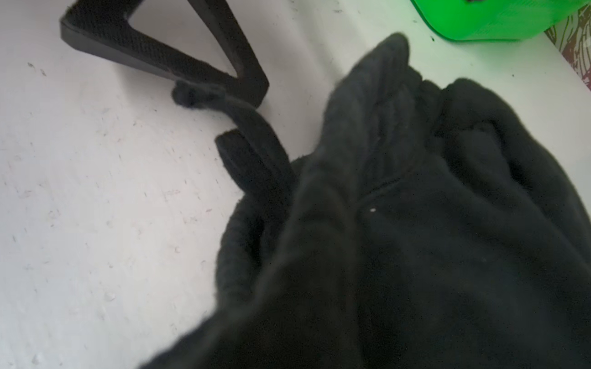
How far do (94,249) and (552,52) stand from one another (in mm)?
563

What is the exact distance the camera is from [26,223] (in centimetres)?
12.1

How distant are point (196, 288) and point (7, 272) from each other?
7.1 cm

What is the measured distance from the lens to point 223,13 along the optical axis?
14.7cm

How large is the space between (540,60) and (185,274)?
19.07 inches

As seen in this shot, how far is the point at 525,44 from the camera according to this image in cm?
41.6

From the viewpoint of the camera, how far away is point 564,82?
0.412 m

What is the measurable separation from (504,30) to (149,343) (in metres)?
0.409

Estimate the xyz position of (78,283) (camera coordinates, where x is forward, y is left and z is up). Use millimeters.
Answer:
(119, 89, -38)

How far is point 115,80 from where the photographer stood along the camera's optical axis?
165mm

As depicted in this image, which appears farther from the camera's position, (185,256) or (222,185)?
(222,185)

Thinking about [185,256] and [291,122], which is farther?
[291,122]

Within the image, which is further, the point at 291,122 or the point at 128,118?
the point at 291,122

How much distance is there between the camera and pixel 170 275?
0.438 ft

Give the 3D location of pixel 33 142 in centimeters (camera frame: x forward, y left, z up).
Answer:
(13.5, 11.9, 1.7)

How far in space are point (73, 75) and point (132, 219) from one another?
0.080m

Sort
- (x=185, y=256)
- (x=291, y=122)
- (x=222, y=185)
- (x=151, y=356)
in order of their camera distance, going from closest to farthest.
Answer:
(x=151, y=356)
(x=185, y=256)
(x=222, y=185)
(x=291, y=122)

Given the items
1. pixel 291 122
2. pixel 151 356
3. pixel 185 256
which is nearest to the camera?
pixel 151 356

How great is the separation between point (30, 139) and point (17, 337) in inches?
3.15

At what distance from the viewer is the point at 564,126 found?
360 mm

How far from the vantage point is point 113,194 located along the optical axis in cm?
13.9

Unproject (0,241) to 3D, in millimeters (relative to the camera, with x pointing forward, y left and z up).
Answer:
(115, 117, -21)

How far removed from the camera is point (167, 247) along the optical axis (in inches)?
5.44
